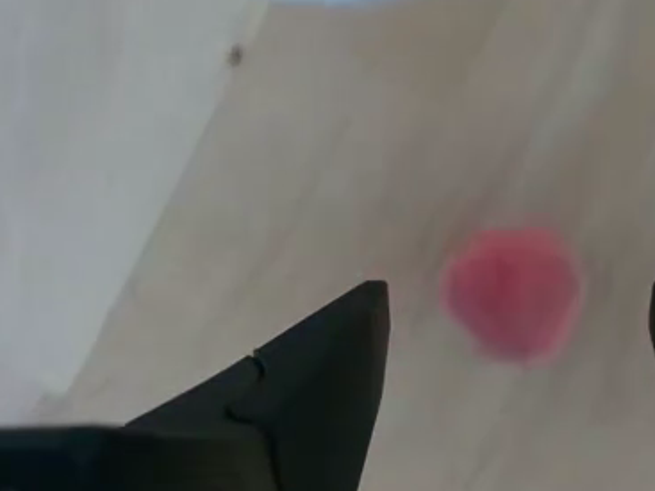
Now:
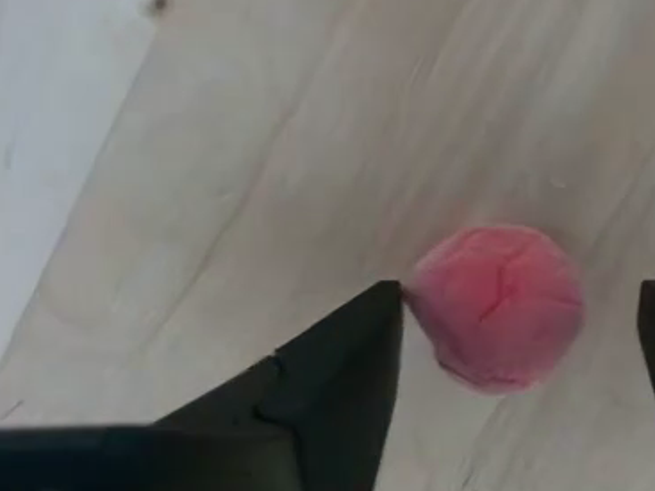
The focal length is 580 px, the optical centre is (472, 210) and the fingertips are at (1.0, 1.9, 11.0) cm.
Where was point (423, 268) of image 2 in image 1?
[451, 266]
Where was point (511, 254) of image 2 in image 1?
[521, 254]
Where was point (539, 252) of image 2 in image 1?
[545, 252]
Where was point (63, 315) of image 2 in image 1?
[149, 300]
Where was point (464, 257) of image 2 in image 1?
[483, 257]
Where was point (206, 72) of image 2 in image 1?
[269, 109]
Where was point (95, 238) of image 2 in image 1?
[177, 239]
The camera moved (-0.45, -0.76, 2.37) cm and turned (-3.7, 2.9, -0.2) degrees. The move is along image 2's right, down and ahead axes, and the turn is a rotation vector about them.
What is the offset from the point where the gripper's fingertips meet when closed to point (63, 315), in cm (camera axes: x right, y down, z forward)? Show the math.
Match in image 1: (149, 300)
Lens distortion: small
Corrected for the turn = (149, 300) rotated by (3.7, -2.9, 0.2) degrees = (112, 263)
Disparity in y = 263 - 315 = -52 px
Pixels from centre = 263 - 210 = 53 px
Depth = (focal length * move down - pixels from centre * move ahead) / disparity = (580 * (-0.76) - 53 * 2.37) / (-52) = (-440.8 - 125.61) / (-52) = -566.41 / (-52) = 10.9 cm
Right of the camera = (x - centre x) * depth / focal length = (63 - 472) * 10.9 / 580 = -7.7 cm
Down from the camera = (y - centre y) * depth / focal length = (315 - 210) * 10.9 / 580 = 2.0 cm
From the fingertips = (right, down, depth) - fingertips = (-7.7, 2.0, 10.9) - (1.0, 1.9, 11.0) = (-8.7, 0.1, -0.1) cm
Would the fingertips close on that exact spot? no
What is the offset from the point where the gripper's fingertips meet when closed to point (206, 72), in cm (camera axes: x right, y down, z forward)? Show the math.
Match in image 1: (269, 109)
Lens distortion: small
Corrected for the turn = (269, 109) rotated by (3.7, -2.9, 0.2) degrees = (233, 67)
Disparity in x = 233 - 206 = 27 px
Pixels from centre = 233 - 472 = -239 px
Depth = (focal length * move right - pixels from centre * move ahead) / disparity = (580 * (-0.45) - (-239) * 2.37) / 27 = (-261 - (-566.43)) / 27 = 305.43 / 27 = 11.3 cm
Right of the camera = (x - centre x) * depth / focal length = (206 - 472) * 11.3 / 580 = -5.2 cm
Down from the camera = (y - centre y) * depth / focal length = (72 - 210) * 11.3 / 580 = -2.7 cm
From the fingertips = (right, down, depth) - fingertips = (-5.2, -2.7, 11.3) - (1.0, 1.9, 11.0) = (-6.2, -4.6, 0.3) cm
Would the fingertips close on that exact spot? no
